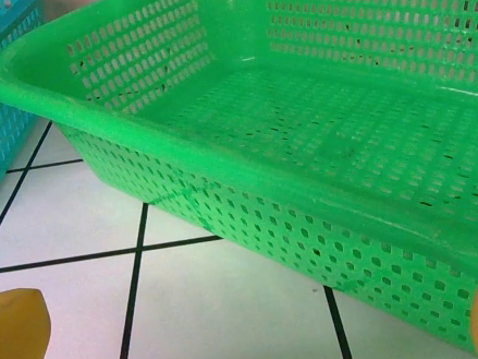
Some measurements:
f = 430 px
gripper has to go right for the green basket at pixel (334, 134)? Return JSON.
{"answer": true}

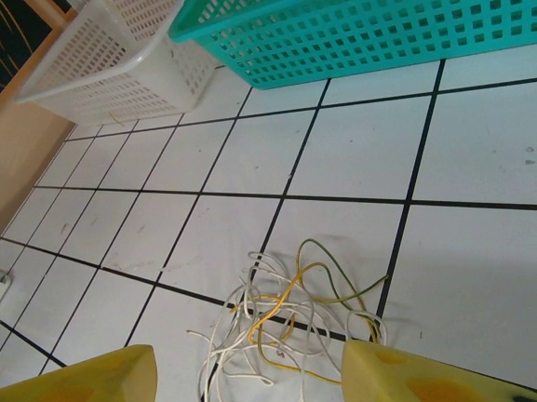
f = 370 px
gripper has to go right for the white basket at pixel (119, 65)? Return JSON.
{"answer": false}

